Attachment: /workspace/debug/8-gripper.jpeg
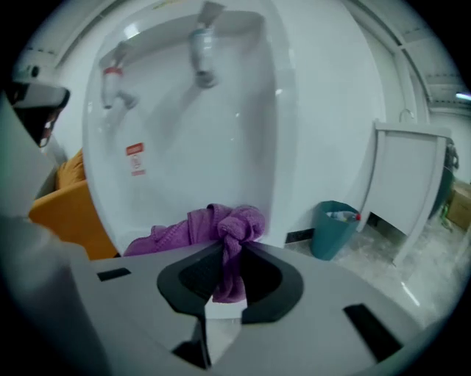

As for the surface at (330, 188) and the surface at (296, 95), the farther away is the surface at (330, 188).
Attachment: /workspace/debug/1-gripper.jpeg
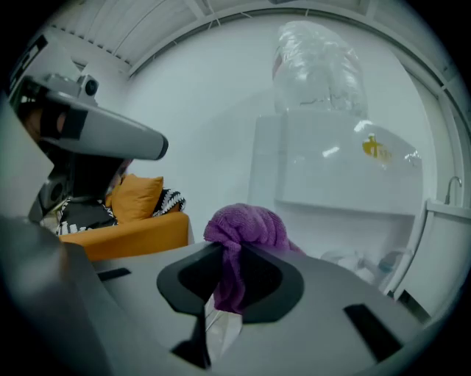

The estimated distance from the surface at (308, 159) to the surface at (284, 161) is 9 cm.
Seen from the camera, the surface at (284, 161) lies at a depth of 42 cm.
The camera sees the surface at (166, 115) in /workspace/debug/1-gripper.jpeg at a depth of 69 cm.
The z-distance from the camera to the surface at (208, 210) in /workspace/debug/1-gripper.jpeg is 56 cm.
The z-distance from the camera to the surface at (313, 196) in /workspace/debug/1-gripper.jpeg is 37 cm.
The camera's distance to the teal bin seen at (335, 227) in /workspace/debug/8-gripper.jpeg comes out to 43 cm.
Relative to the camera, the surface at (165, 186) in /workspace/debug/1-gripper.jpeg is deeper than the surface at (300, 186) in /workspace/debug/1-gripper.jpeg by 28 cm.
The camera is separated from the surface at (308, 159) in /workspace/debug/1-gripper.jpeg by 38 cm.
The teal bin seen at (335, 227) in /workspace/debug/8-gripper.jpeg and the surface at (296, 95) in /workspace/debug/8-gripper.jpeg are 66 cm apart.
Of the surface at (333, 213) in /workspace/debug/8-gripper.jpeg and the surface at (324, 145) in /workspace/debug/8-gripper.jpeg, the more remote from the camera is the surface at (333, 213) in /workspace/debug/8-gripper.jpeg.
